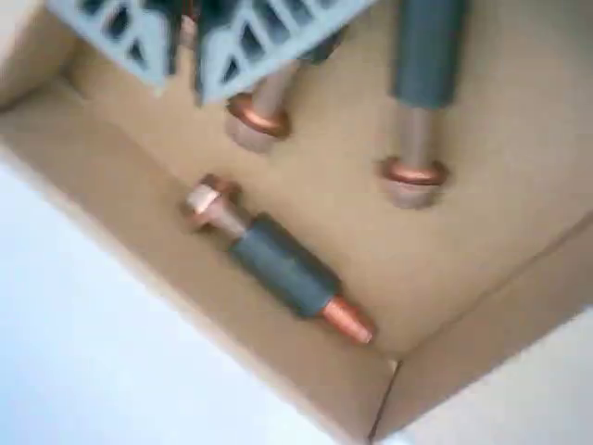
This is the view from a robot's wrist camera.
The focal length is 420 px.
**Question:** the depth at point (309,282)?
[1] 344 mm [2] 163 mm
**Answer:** 2

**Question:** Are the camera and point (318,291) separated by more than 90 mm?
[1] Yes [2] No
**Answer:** 1

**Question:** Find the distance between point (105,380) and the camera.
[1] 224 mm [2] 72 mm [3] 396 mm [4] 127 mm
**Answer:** 1

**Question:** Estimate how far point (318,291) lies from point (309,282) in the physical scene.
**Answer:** 5 mm

